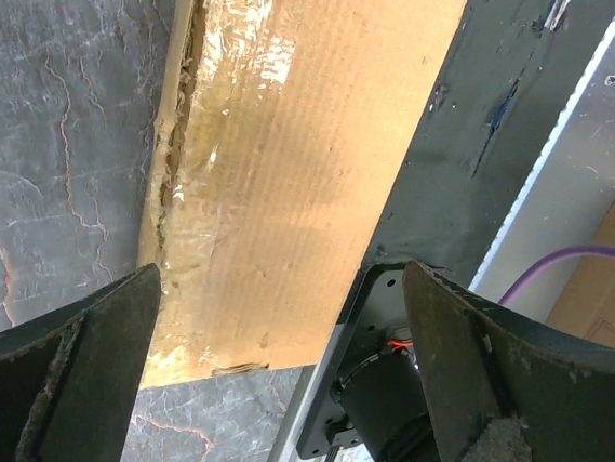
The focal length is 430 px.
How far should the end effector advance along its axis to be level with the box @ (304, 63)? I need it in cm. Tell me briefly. The approach-axis offset between the TCP and the box @ (304, 63) is 4.8 cm.
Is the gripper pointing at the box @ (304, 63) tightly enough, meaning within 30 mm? No.
